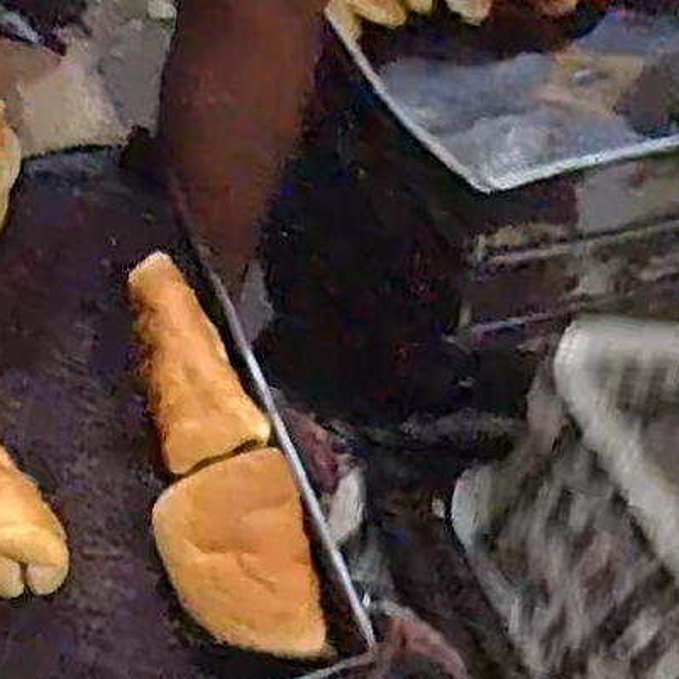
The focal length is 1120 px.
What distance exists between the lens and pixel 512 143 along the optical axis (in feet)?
2.79

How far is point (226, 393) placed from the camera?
0.63 metres

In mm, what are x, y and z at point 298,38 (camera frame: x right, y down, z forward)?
(-30, -203, 811)

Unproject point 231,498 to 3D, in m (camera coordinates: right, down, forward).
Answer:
(-0.060, 0.088, 0.607)

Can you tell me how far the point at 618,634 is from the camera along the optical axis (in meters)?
0.57

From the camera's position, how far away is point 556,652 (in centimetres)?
60.6

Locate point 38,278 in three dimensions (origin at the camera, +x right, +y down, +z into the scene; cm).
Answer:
(-20.4, -4.0, 76.0)

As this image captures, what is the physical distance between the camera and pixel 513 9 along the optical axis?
0.95 metres

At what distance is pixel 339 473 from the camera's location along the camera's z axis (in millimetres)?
926

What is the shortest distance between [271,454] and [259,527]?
0.04 metres

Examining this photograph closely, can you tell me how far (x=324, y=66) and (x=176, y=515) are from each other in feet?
1.22

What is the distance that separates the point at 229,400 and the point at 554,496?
0.617 ft

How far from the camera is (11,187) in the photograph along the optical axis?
75.4cm

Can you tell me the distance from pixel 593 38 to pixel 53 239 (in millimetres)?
437

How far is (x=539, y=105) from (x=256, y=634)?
1.568 ft

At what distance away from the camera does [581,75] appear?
889 mm

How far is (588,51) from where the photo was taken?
2.946 ft

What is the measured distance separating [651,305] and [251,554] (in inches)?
15.02
